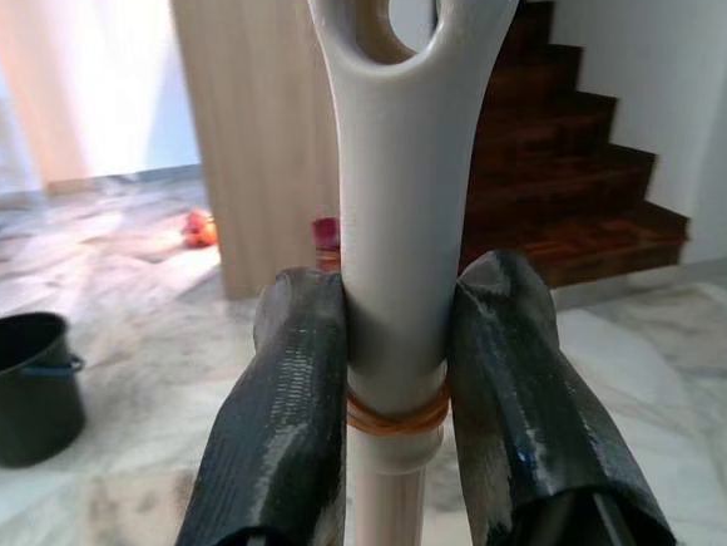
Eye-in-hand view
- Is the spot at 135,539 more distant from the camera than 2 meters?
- No.
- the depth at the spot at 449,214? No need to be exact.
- Roughly 0.08 meters from the viewpoint.
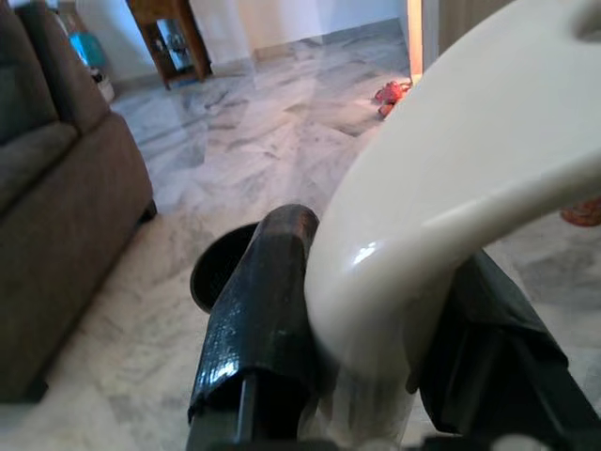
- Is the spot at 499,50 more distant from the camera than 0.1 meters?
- No.
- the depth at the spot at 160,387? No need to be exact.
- Roughly 0.99 meters from the viewpoint.
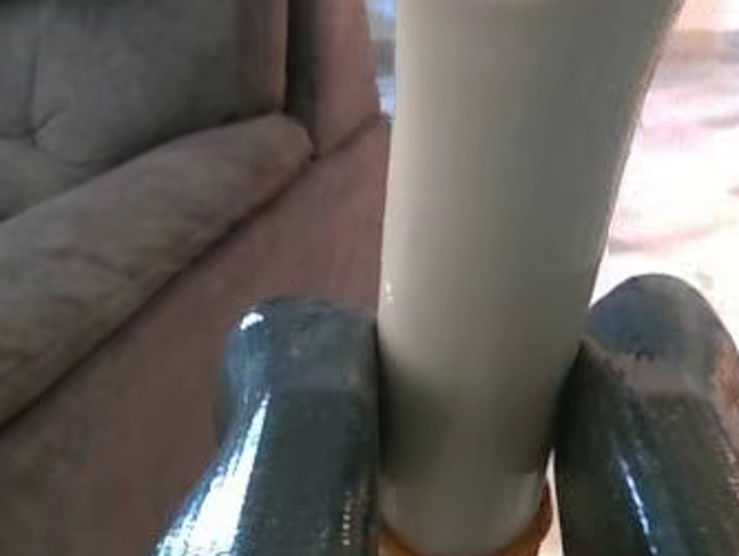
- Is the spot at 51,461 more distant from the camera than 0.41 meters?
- Yes.
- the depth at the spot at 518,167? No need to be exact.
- Roughly 0.07 meters from the viewpoint.
